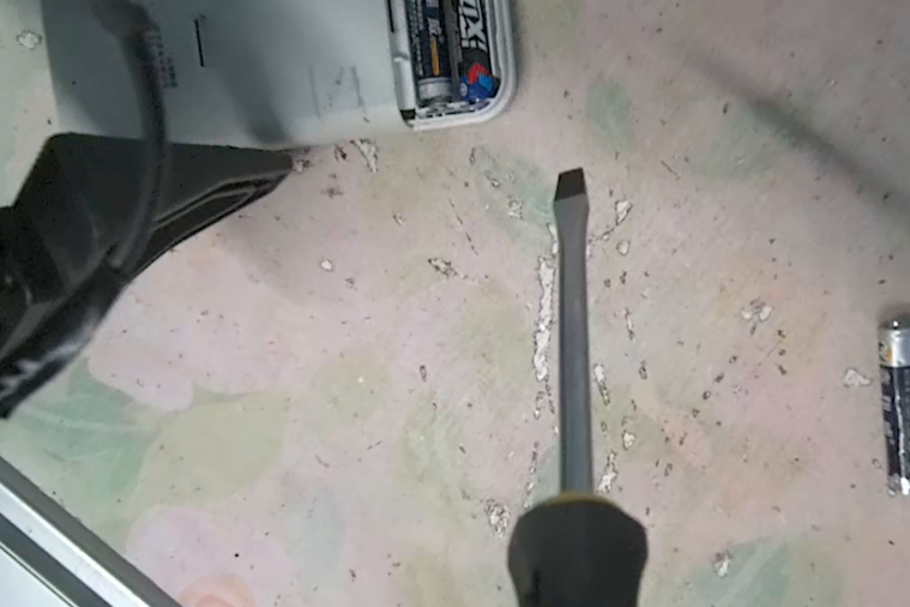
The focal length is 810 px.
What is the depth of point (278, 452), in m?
0.25
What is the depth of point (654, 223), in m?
0.23
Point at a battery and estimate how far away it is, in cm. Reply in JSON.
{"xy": [898, 335], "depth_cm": 21.1}
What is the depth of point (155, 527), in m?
0.26
